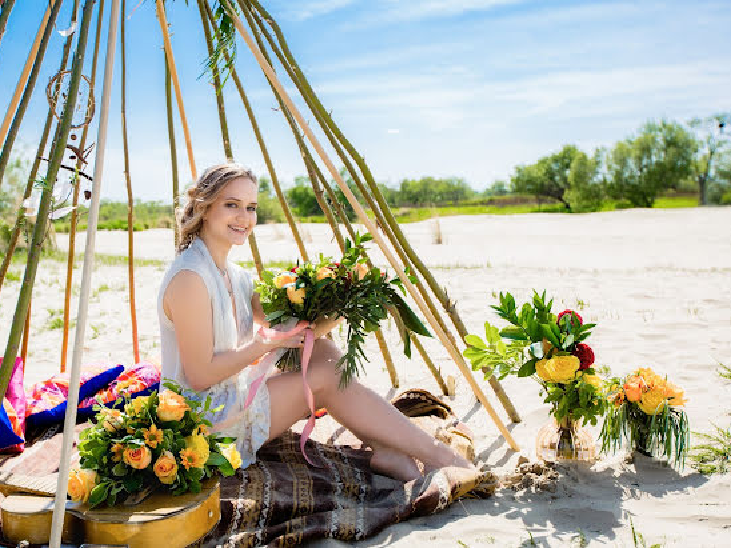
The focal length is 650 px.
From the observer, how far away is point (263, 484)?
7.62 ft

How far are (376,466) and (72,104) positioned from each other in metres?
1.69

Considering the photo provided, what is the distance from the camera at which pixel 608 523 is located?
217cm

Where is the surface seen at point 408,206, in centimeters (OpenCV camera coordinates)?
(212, -333, 3165)

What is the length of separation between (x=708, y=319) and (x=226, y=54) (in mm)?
3990

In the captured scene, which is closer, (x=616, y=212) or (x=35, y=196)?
(x=35, y=196)

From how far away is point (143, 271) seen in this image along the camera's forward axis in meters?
8.68

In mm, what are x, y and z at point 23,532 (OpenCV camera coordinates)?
(-1033, 781, 1948)

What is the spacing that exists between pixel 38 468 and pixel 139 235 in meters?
15.8

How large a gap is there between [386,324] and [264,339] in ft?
9.07

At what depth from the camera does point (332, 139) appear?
2.88m

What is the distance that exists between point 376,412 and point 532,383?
5.14ft

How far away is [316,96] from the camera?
2755mm

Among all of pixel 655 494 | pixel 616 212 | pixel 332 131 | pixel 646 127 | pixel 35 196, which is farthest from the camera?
pixel 646 127

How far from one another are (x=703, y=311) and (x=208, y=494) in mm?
4411

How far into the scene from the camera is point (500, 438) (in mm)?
3089

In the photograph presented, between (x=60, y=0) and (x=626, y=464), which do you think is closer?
(x=60, y=0)

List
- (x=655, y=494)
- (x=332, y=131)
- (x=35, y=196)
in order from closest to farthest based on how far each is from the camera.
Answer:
(x=35, y=196) < (x=655, y=494) < (x=332, y=131)

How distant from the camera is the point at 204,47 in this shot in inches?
124

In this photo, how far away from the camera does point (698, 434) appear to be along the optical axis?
2.67 metres

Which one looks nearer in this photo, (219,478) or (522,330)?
(219,478)

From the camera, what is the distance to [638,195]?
24006 mm

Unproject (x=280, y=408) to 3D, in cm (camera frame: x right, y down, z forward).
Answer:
(-32, 52, 247)
